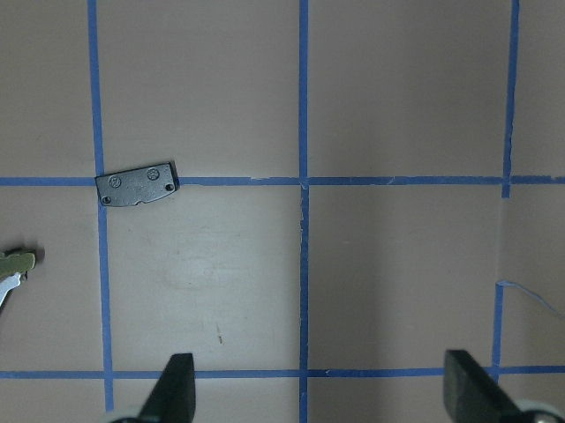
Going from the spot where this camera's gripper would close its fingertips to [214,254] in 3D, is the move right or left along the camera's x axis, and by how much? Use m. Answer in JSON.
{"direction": "left", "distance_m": 0.096}

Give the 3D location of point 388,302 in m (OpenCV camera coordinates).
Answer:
(0.127, 0.110, 0.502)

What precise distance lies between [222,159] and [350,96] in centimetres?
16.6

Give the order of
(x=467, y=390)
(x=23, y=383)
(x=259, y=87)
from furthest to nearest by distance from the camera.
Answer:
(x=23, y=383), (x=259, y=87), (x=467, y=390)

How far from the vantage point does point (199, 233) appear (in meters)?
0.489

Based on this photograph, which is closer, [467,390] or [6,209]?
[467,390]

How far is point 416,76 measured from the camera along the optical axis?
475 millimetres

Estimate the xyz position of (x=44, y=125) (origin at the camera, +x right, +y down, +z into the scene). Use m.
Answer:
(-0.278, -0.102, 0.473)

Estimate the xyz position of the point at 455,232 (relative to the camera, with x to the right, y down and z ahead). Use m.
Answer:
(0.205, 0.023, 0.494)

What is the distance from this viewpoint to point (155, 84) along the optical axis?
47.1 cm

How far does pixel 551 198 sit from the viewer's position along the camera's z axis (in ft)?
1.615

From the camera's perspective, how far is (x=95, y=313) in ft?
1.631

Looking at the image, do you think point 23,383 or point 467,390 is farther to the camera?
point 23,383

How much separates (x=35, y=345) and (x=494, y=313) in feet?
1.857

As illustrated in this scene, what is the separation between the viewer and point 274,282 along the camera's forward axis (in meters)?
0.497

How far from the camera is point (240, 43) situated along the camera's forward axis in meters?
0.467

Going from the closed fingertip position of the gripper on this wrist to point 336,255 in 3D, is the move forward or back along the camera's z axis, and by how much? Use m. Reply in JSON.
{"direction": "forward", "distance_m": 0.334}

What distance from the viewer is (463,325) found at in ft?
1.661

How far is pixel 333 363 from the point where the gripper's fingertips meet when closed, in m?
0.374

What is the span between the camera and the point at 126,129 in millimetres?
475

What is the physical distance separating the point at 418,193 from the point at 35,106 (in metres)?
0.458

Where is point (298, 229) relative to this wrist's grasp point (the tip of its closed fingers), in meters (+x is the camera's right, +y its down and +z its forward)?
(0.004, -0.038, 0.330)

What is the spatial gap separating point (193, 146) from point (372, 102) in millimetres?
214

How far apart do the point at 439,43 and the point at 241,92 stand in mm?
235

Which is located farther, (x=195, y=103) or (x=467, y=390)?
(x=195, y=103)

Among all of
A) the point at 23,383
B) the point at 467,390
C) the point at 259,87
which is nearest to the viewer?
the point at 467,390

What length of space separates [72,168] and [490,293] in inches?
20.62
